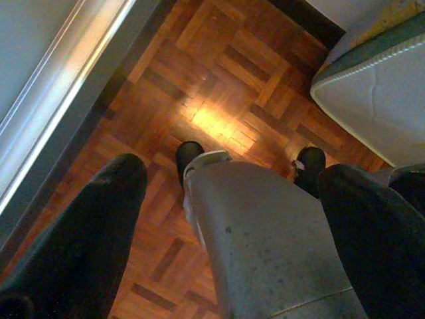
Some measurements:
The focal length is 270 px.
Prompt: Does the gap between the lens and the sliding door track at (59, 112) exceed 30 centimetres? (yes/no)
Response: Yes.

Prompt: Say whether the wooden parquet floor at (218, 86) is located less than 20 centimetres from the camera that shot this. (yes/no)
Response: No.

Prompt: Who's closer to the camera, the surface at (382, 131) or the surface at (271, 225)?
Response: surface at (271, 225)

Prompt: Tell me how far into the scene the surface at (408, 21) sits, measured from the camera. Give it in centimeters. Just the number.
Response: 29.2

